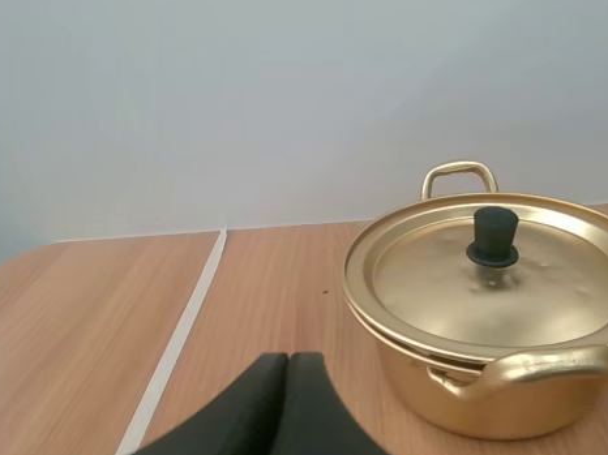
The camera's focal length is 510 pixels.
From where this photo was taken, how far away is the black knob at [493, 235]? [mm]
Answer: 265mm
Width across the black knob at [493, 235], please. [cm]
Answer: 2.1cm
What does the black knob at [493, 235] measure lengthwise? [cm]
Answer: 3.2cm
